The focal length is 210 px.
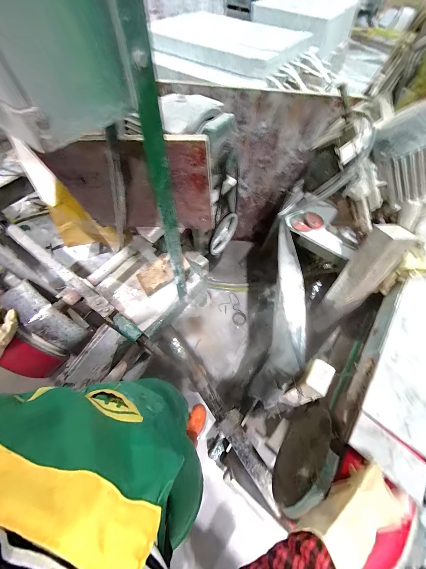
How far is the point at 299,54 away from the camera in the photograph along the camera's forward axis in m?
1.217

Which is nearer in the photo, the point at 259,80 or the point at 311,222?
the point at 311,222

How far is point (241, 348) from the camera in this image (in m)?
1.250

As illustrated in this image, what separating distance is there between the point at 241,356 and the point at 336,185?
0.980 meters

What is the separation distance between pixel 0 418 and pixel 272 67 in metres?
1.728

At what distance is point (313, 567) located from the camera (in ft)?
0.818

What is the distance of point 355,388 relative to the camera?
0.522 m

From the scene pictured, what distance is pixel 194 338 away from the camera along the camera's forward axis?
4.170 ft

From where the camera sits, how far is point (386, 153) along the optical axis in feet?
1.774

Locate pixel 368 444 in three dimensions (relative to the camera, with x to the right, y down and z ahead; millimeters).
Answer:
(329, 338, 437)

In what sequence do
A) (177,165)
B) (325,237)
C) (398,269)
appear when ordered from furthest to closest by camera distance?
(325,237) > (398,269) > (177,165)

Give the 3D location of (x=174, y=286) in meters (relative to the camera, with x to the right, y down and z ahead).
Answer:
(-0.181, 0.008, 0.964)

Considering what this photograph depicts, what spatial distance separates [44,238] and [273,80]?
1866 mm

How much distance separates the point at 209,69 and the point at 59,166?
1225 millimetres

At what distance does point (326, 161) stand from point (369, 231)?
0.335m

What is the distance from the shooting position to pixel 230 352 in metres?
1.254

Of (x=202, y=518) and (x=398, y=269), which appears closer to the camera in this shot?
(x=398, y=269)

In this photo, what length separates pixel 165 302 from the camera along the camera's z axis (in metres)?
0.949

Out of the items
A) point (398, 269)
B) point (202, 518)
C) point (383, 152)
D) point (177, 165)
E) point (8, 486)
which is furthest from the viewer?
point (202, 518)

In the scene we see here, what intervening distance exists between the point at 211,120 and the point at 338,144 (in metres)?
0.377

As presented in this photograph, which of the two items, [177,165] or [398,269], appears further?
[398,269]

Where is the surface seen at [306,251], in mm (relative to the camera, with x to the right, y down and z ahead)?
(446, -158, 981)

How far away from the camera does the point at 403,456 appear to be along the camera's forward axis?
17.03 inches
